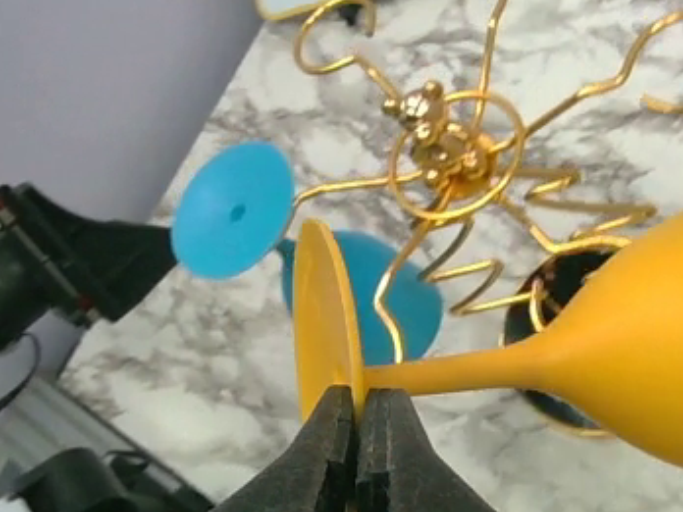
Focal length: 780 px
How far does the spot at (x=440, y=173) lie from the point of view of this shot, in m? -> 0.345 metres
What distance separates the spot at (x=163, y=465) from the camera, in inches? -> 29.5 inches
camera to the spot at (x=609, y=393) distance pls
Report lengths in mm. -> 170 millimetres
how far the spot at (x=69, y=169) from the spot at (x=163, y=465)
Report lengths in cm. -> 33.6 centimetres
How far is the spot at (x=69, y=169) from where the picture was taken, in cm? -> 85.7 centimetres
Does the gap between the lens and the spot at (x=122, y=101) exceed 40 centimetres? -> yes
